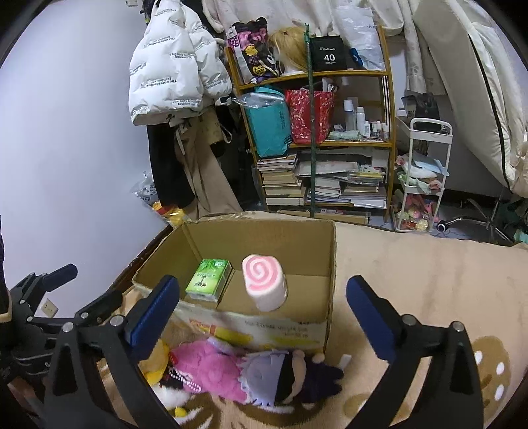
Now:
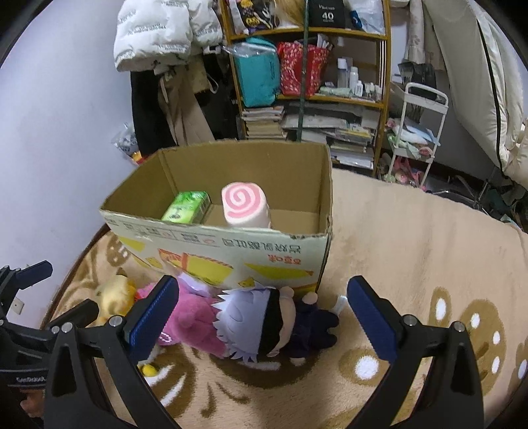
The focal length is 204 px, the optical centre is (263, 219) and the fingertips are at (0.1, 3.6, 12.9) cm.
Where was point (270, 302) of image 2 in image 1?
[284, 363]
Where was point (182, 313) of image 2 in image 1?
[212, 371]
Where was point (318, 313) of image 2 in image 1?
[325, 369]
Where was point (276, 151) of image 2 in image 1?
[289, 228]
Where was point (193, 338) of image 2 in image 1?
[220, 389]
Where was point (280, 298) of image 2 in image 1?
[293, 359]
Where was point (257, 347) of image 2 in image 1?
[273, 396]
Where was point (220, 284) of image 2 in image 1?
[243, 346]
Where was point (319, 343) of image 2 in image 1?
[326, 392]
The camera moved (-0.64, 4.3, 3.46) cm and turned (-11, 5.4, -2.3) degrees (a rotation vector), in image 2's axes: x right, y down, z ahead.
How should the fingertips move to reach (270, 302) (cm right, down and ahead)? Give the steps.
In image 1: (284, 363)
Lens distortion: too large to triangulate
Depth ≈ 15.6 cm
Right of the camera ≈ 0.6 cm
Down from the camera ≈ 6.8 cm
From the fingertips = (right, down, depth) − fingertips = (0.6, 6.8, 15.6) − (0.1, 3.6, 12.9) = (0.5, 3.2, 2.7) cm
If I closed now, would that point be between the fingertips? no
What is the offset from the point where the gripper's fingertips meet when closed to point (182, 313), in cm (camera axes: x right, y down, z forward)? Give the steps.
In image 1: (212, 371)
Lens distortion: too large to triangulate
Depth ≈ 16.4 cm
Right of the camera ≈ -7.4 cm
Down from the camera ≈ 8.8 cm
From the fingertips = (right, down, depth) − fingertips = (-7.4, 8.8, 16.4) − (0.1, 3.6, 12.9) = (-7.5, 5.2, 3.5) cm
If I closed now, would that point be between the fingertips? no
